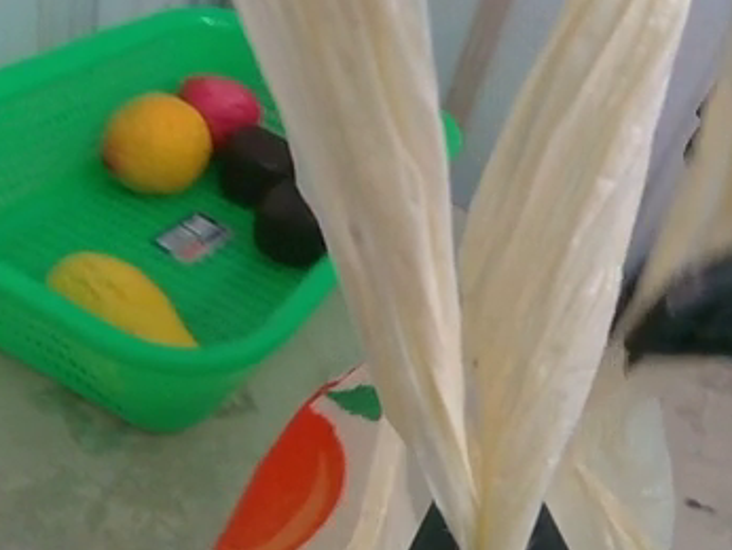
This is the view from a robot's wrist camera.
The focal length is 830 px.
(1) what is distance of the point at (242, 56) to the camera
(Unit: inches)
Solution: 27.9 in
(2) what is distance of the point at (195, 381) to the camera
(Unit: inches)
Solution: 17.0 in
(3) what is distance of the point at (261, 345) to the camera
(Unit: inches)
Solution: 16.6 in
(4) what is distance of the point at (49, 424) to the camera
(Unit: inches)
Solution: 18.7 in
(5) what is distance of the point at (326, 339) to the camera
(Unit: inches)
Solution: 22.6 in
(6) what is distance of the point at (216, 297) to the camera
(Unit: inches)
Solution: 22.6 in
